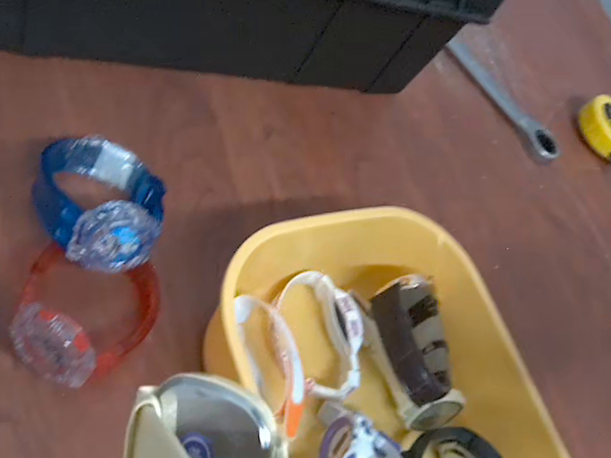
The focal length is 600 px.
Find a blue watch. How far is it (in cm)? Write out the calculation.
Location: (111, 233)
Opposite edges: (33, 186), (162, 222)
Size in pixels = sqrt((162 - 33)^2 + (222 - 186)^2) = 134 px
Physical size ≈ 6.3 cm
Depth = focal length * physical size / size in pixels = 600 * 6.3 / 134 = 28.2 cm
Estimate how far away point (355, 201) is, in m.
0.417
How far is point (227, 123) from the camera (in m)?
0.396
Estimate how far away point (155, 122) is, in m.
0.371
